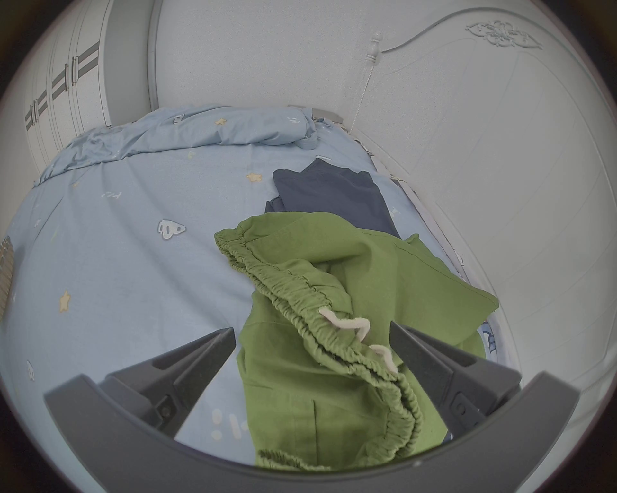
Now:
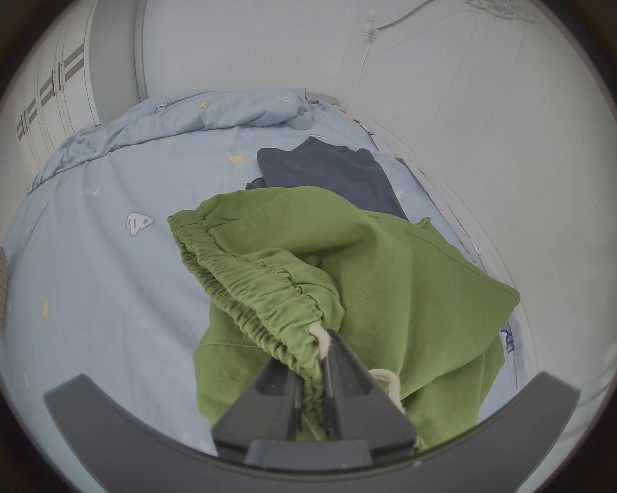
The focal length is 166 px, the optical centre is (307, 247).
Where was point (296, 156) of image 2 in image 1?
[307, 178]
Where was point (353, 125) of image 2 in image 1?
[355, 145]
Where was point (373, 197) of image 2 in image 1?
[370, 216]
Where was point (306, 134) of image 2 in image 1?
[313, 155]
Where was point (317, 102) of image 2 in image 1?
[322, 120]
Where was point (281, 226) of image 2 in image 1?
[303, 240]
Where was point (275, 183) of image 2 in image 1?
[293, 205]
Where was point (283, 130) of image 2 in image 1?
[292, 149]
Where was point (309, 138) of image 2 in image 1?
[316, 159]
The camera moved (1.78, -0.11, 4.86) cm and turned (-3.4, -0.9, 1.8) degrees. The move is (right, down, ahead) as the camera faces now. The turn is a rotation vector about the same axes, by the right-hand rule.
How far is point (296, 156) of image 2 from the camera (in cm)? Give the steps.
Match in image 1: (307, 178)
Lens distortion: too large to triangulate
Estimated depth ≈ 26.9 cm
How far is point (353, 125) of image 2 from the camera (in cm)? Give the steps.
Match in image 1: (355, 145)
Lens distortion: too large to triangulate
Estimated depth ≈ 50.1 cm
